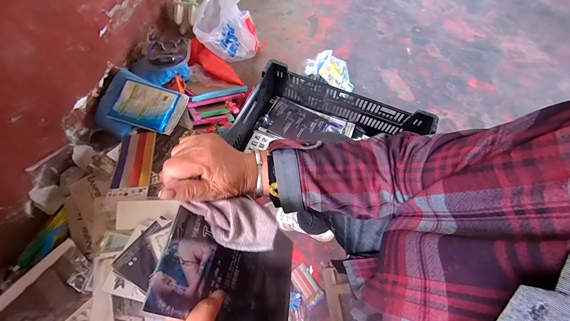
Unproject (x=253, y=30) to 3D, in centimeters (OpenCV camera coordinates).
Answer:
(-14.1, -58.6, 112.6)

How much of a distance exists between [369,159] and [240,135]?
0.60m

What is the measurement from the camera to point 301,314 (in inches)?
27.53

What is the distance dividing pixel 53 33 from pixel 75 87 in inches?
6.05

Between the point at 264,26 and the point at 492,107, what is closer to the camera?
the point at 492,107

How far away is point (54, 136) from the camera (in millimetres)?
710

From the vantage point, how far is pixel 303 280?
0.73m

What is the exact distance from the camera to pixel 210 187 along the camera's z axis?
0.27 meters

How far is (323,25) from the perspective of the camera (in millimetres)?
1295

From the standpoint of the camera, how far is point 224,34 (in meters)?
1.02

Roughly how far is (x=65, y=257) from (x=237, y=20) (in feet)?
3.27

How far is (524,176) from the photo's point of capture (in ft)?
0.59

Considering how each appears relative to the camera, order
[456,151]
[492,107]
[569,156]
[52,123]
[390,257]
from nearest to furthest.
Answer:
[569,156] → [456,151] → [390,257] → [52,123] → [492,107]

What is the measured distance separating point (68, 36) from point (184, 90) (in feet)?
1.11

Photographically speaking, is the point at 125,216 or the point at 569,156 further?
the point at 125,216

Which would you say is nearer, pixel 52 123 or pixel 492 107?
pixel 52 123

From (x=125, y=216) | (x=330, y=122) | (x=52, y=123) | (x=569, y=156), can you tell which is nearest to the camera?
(x=569, y=156)

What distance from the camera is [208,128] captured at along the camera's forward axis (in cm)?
81.3

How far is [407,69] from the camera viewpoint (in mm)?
1159

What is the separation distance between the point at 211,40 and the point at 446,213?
3.397ft

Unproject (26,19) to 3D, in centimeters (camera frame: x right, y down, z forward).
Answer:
(-62.7, -34.1, 60.4)

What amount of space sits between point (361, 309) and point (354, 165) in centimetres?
17.0

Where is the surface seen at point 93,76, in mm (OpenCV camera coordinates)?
(-638, -278, 829)
